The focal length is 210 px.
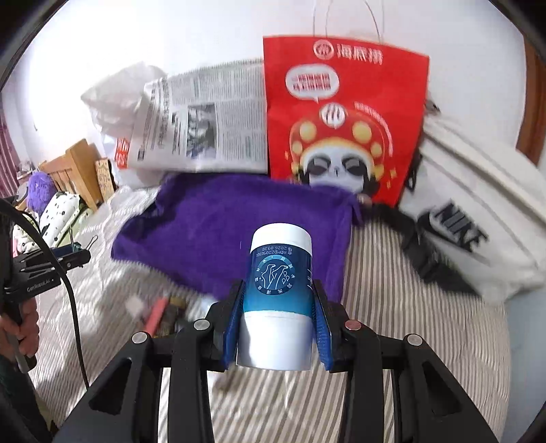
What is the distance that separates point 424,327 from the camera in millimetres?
191

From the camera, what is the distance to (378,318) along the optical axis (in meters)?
0.211

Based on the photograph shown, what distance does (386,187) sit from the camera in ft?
0.977

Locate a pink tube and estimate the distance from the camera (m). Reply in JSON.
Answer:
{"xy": [155, 315], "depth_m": 0.210}

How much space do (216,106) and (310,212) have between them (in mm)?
242

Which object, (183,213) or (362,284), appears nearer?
(362,284)

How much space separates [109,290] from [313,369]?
1.020ft

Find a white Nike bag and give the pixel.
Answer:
[478,218]

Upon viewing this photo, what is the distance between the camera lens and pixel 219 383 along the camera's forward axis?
0.168m

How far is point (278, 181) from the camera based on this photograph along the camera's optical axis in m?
0.345

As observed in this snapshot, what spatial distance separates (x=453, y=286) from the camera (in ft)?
0.692

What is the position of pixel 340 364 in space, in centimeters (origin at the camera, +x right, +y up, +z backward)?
(2.2, -4.7, -6.1)

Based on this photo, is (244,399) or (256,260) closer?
(256,260)

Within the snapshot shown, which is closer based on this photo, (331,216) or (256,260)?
(256,260)

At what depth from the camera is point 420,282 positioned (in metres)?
0.239

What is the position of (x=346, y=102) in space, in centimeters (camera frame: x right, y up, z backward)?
(9.4, 17.7, -23.5)

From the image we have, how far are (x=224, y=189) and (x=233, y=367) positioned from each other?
0.979ft

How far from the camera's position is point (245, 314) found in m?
0.090

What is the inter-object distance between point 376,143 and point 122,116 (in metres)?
0.446
